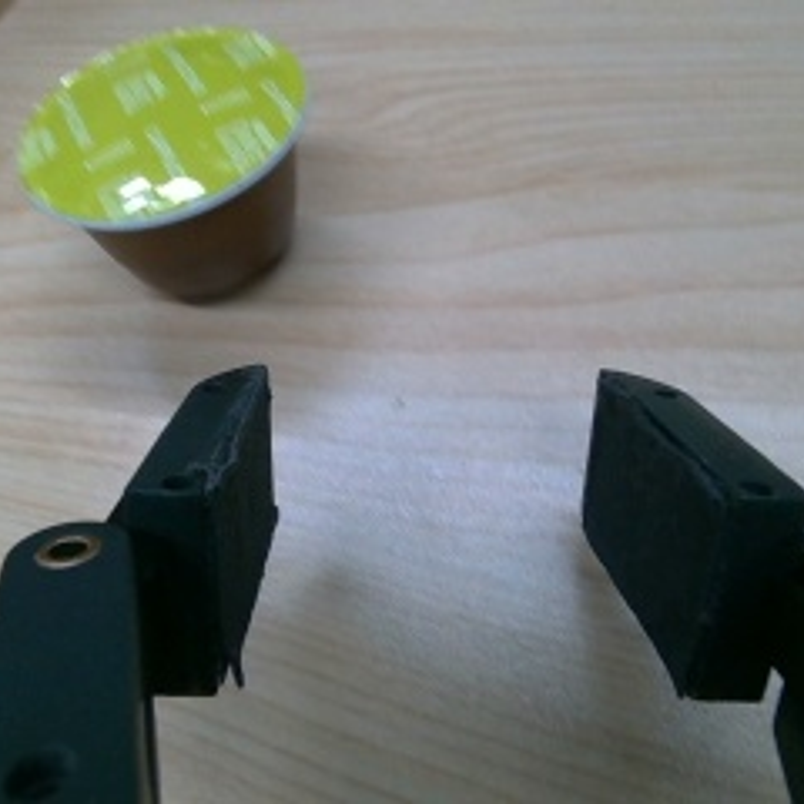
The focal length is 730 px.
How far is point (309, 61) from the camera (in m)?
0.191
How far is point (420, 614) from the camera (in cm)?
11.3
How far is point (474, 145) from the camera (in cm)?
16.5
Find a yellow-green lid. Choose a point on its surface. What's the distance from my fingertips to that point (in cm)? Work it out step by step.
Where the fingertips would meet: pixel (427, 457), depth ≈ 11.2 cm
Yellow-green lid: pixel (165, 125), depth ≈ 12.4 cm
Ahead = object depth - fingertip depth = 12.4 - 11.2 = 1.2 cm
Right of the fingertips ≈ -4.4 cm
Down from the fingertips ≈ -5.6 cm
Total distance = sqrt(ahead^2 + right^2 + down^2) = sqrt(1.2^2 + (-4.4)^2 + (-5.6)^2) = 7.2 cm
